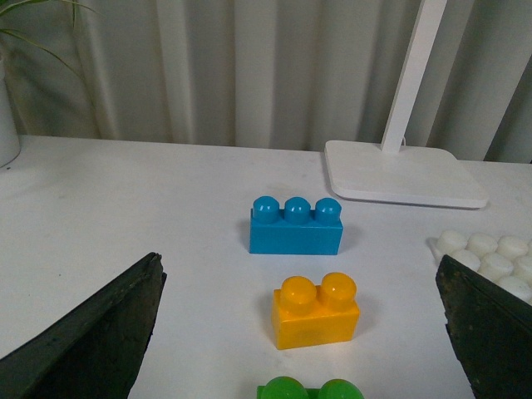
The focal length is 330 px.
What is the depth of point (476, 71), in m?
0.560
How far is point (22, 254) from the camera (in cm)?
34.2
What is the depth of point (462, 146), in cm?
61.9
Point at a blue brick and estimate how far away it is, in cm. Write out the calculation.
Pixel: (295, 227)
Edges: (250, 225), (343, 226)
Size in pixels = √((343 - 250)² + (226 - 225)²) = 93 px
Physical size ≈ 9.5 cm
Depth = focal length × physical size / size in pixels = 330 × 9.5 / 93 = 33.7 cm
